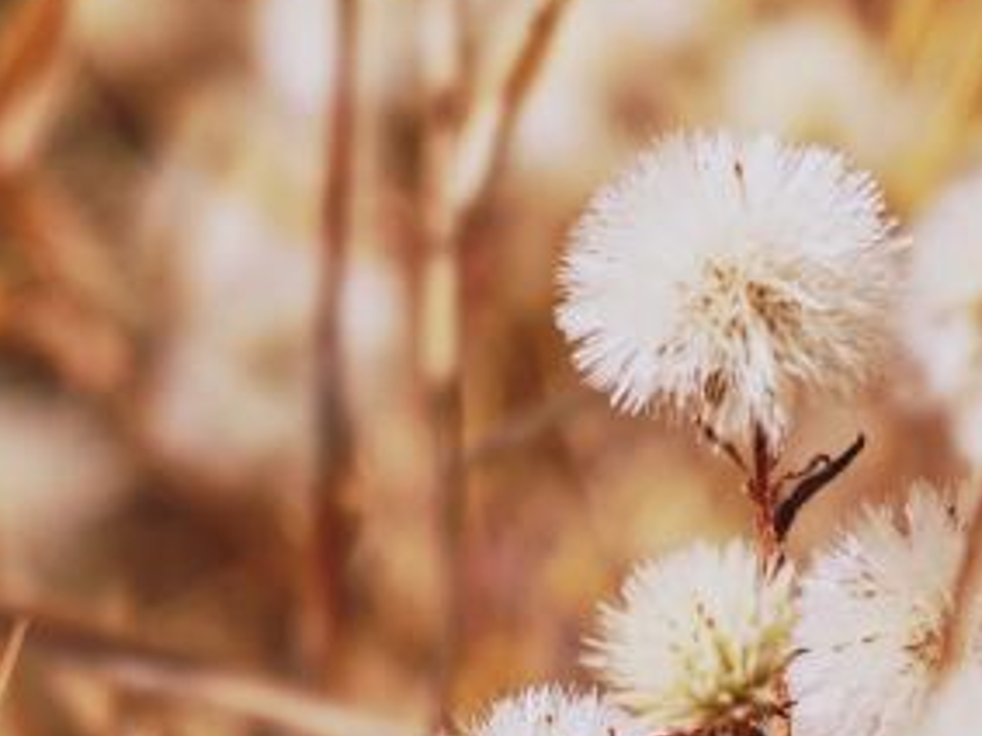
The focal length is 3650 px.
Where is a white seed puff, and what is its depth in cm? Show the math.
Pixel: (730, 282)
Endpoints: (560, 328), (896, 237)
Span in pixels = √((896 − 560)² + (328 − 237)²) = 348 px
Physical span ≈ 2.0 cm
Distance from the camera = focal length × physical span ÷ span in pixels = 3650 × 2.0 ÷ 348 = 21.0 cm
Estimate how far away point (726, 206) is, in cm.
20.6
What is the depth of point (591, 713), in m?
0.20
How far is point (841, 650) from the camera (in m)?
0.20
